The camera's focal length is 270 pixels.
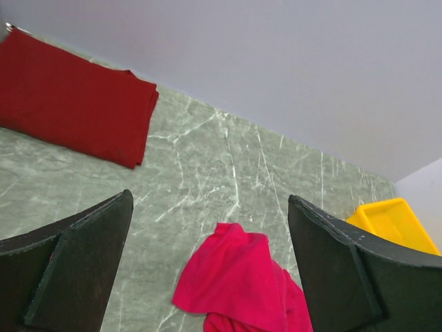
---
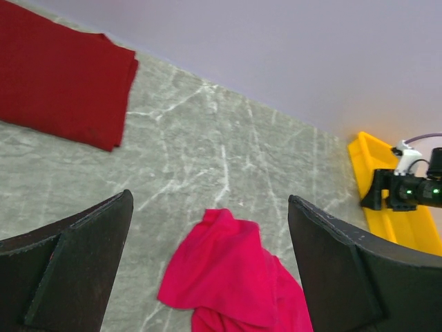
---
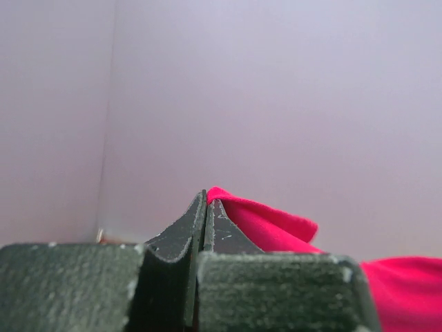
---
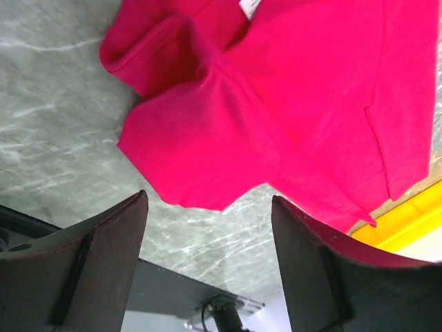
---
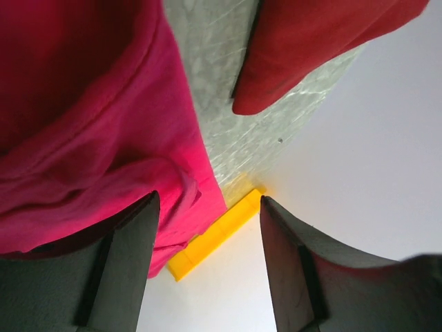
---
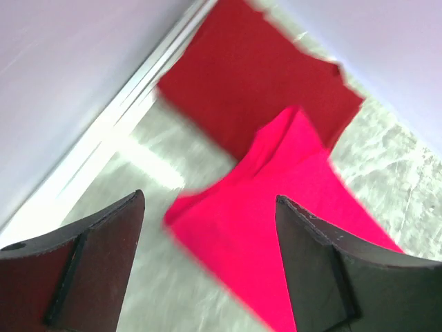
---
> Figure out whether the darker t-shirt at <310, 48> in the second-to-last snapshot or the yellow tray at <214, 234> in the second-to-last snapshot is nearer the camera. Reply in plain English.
Looks like the darker t-shirt.
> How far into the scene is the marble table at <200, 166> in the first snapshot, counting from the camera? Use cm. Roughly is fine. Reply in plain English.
Roughly 56 cm from the viewpoint.
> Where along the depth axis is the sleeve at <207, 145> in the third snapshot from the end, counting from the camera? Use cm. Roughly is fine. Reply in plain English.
Approximately 24 cm.
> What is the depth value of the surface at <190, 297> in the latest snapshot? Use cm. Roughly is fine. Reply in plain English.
About 37 cm from the camera.
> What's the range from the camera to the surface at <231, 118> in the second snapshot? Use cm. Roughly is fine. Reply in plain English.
About 61 cm from the camera.
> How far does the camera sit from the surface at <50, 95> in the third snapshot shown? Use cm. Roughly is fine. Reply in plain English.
It's roughly 40 cm from the lens.
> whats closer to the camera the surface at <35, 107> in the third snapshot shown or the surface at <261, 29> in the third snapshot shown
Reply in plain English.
That would be the surface at <35, 107> in the third snapshot shown.
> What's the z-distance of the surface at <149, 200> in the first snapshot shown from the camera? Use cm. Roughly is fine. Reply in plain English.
47 cm.
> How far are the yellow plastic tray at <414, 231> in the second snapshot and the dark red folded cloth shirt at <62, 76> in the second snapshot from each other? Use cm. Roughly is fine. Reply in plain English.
Roughly 97 cm in a straight line.
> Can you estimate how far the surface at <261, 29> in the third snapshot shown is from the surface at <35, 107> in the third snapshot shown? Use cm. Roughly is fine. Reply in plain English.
Somewhere around 40 cm.
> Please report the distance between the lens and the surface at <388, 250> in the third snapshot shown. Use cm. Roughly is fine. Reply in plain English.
That's 65 cm.
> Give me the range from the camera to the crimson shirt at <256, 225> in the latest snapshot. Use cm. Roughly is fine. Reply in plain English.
Approximately 39 cm.
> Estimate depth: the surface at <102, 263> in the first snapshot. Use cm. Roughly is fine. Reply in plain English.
That's 11 cm.
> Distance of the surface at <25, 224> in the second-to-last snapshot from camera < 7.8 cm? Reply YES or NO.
NO
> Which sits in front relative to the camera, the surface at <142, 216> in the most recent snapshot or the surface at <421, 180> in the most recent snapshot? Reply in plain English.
I'd say the surface at <142, 216> in the most recent snapshot.
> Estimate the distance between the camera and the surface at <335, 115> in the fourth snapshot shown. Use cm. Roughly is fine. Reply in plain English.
30 cm, roughly.
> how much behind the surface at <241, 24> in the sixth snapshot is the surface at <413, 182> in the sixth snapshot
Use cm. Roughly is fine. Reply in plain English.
Around 9 cm, I think.
